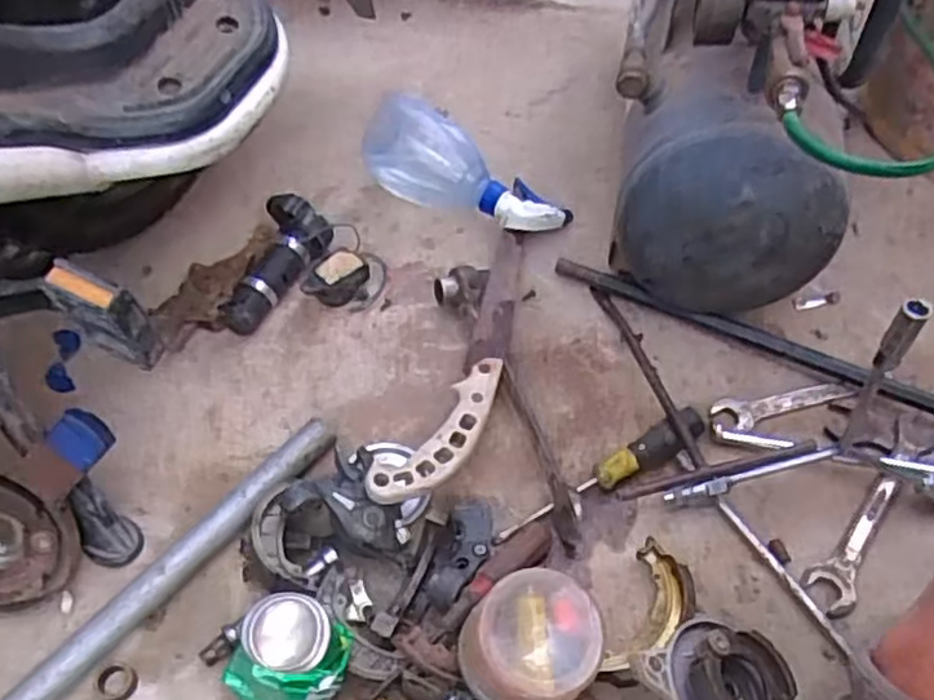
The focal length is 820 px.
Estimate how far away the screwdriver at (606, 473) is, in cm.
65.4
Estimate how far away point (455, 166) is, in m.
0.76
